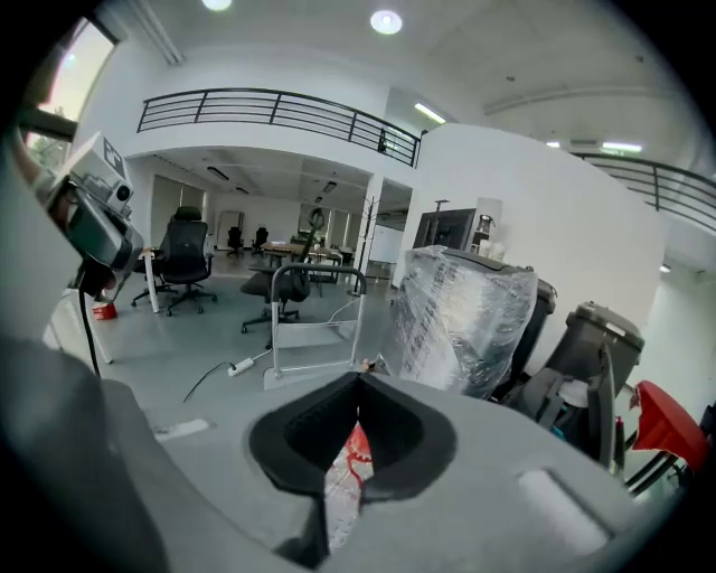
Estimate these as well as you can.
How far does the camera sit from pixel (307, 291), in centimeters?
~149.5 cm

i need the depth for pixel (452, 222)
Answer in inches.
~80.0 in

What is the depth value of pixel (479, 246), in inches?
~33.0 in

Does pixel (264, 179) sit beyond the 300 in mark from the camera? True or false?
false

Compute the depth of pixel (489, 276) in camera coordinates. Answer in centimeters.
~55.1 cm

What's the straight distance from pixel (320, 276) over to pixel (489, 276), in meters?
~3.151 m

